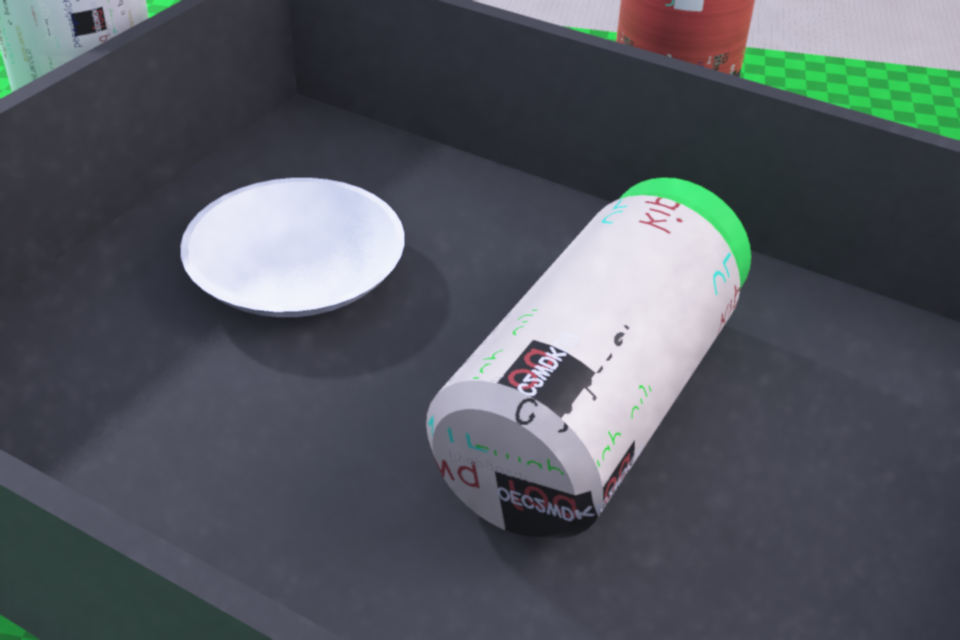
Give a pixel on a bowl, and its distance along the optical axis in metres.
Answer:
(292, 246), 0.474 metres

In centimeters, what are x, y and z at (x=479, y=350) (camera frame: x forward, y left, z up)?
(35.8, 0.0, -1.0)

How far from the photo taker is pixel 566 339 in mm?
348

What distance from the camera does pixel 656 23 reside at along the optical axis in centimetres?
50.4

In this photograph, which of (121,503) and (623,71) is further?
(623,71)

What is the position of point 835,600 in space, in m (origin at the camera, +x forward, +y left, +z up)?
(0.353, -0.110, -0.086)

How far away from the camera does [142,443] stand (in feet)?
1.292

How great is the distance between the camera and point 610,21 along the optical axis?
2.035 meters

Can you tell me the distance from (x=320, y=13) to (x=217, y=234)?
133mm

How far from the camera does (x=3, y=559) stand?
1.033 ft

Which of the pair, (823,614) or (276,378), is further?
(276,378)

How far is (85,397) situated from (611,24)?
1.749 meters

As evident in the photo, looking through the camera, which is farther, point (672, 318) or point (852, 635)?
point (672, 318)

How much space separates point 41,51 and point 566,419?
1.001ft

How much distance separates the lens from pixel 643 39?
1.683 feet

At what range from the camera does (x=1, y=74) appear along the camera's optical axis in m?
0.588

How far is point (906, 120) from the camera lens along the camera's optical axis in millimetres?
578

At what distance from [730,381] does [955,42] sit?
1.825 metres
